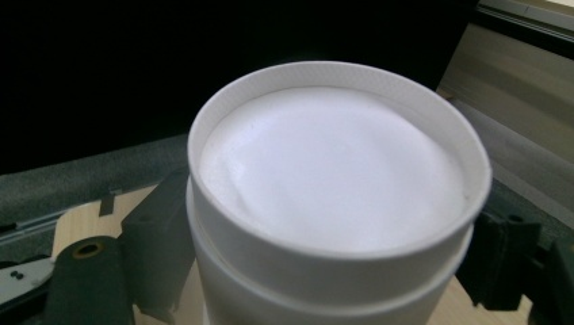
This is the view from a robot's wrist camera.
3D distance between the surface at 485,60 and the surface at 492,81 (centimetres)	10
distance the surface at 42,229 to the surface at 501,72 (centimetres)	205
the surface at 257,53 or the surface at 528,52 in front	surface at 257,53
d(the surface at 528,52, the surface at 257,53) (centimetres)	107
